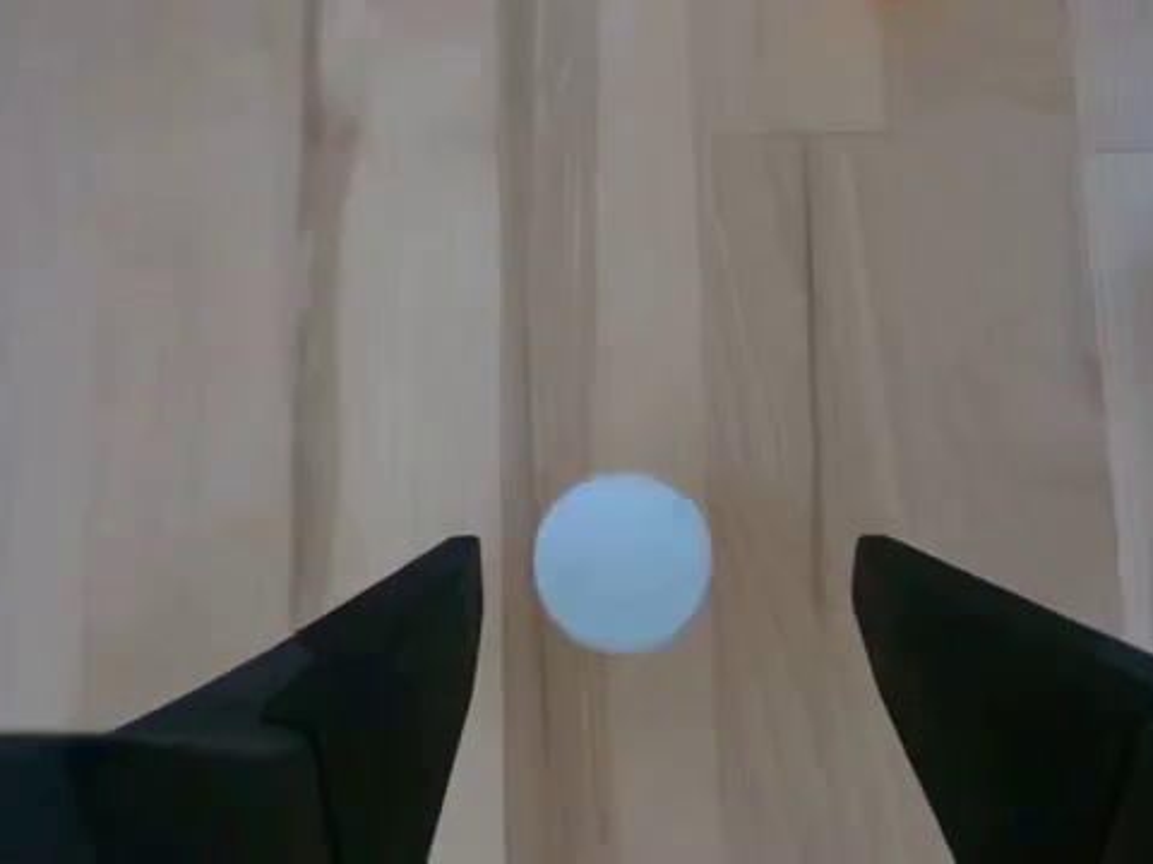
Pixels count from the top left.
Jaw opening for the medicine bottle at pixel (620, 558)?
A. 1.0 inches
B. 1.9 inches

A.

